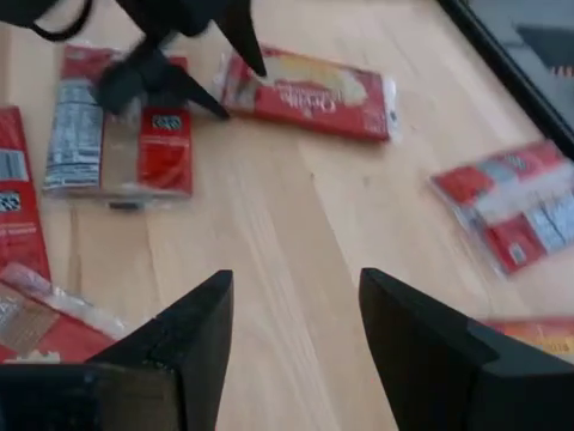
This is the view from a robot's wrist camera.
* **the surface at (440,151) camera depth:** 397mm.
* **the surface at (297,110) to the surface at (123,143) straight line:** 153mm.
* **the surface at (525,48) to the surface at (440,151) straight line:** 2526mm.
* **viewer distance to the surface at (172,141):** 307mm.
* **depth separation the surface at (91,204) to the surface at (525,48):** 2123mm.
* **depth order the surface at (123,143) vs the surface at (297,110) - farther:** The surface at (297,110).
